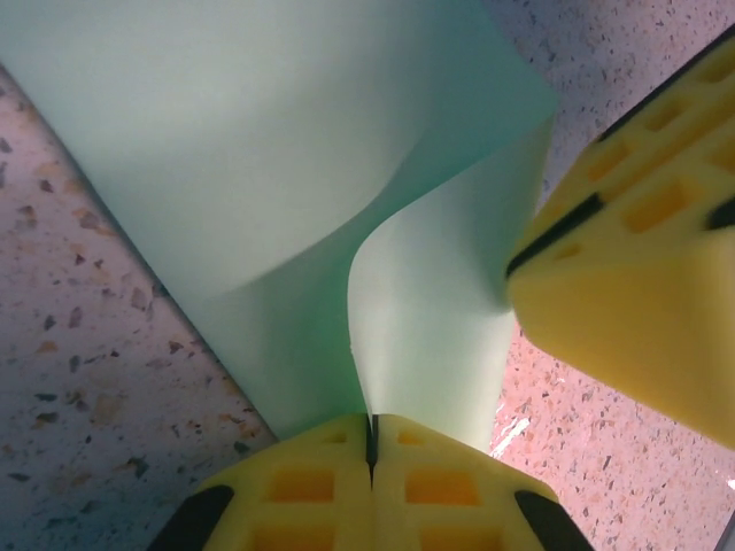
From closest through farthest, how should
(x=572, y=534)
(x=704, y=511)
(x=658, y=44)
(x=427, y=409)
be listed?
1. (x=572, y=534)
2. (x=427, y=409)
3. (x=658, y=44)
4. (x=704, y=511)

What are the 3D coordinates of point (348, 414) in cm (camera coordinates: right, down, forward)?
(-0.4, 2.8, 9.0)

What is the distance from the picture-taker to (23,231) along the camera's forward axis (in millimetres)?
64

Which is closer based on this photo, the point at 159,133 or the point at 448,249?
the point at 159,133

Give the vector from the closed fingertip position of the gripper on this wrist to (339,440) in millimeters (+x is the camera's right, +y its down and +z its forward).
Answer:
(-6, -5, -14)

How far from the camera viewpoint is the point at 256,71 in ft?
0.27

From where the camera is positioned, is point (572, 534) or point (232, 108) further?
point (232, 108)

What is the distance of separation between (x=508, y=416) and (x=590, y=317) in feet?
0.21

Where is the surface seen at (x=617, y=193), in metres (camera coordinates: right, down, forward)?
(0.042, -0.014, 0.075)

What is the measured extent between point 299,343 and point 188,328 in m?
0.02

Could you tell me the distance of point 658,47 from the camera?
0.16m

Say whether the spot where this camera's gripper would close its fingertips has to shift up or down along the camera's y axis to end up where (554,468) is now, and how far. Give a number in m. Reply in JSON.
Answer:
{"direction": "down", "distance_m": 0.025}

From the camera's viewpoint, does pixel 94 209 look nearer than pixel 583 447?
Yes

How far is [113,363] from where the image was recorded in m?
0.07

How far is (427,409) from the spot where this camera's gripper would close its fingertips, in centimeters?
1.7

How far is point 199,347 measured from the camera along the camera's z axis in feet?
0.26

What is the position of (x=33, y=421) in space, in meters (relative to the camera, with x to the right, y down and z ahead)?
(-0.050, 0.022, 0.066)

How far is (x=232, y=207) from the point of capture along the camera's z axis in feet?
0.26

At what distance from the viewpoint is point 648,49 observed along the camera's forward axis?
0.15 meters

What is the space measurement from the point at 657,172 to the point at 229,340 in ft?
0.25

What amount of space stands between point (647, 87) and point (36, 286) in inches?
7.25

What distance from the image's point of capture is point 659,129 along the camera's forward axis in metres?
0.08

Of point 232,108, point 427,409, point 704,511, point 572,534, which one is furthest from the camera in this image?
point 704,511

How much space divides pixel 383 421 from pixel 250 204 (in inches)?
1.86

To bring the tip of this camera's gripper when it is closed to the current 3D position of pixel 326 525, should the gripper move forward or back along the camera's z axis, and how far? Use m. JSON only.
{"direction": "back", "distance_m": 0.038}

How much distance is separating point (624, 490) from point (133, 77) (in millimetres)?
190

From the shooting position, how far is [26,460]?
66mm
